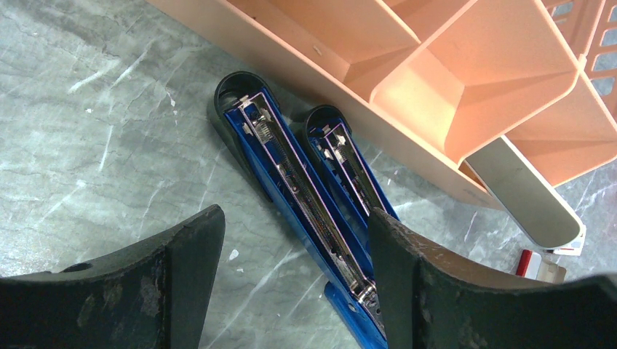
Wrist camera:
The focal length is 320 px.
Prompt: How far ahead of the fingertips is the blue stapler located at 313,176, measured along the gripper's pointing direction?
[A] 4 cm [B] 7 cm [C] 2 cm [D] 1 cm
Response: [C] 2 cm

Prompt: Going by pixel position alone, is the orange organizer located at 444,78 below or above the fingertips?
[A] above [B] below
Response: [A] above

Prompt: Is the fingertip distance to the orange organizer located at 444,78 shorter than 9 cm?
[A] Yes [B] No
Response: [B] No

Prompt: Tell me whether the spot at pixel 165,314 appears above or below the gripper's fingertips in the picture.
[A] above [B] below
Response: [B] below

